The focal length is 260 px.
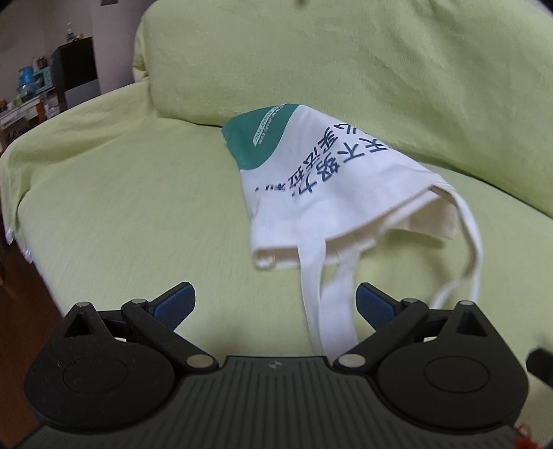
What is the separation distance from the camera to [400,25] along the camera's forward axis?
0.33 meters

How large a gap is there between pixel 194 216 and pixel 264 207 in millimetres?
124

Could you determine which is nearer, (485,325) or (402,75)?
(485,325)

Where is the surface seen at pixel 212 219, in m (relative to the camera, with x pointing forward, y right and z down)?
(0.339, -0.089, -0.009)

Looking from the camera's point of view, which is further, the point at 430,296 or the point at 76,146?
the point at 76,146

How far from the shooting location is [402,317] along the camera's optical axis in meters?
0.08

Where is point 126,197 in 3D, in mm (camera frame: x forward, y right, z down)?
(393, -265, -49)

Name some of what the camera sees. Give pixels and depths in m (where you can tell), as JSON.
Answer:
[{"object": "white cloth shopping bag", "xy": [321, 197], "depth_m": 0.248}, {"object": "black cabinet", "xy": [74, 73]}]

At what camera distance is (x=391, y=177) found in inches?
8.76

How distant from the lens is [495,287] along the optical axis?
226mm

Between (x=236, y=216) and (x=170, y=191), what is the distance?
140 mm

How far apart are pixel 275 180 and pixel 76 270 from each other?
301 millimetres

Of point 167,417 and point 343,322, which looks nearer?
point 167,417

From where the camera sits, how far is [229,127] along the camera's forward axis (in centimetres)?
49.3

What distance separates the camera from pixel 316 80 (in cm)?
47.6

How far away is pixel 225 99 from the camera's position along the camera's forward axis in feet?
1.93

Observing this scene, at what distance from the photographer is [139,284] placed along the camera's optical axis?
0.26m

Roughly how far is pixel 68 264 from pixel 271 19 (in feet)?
2.00
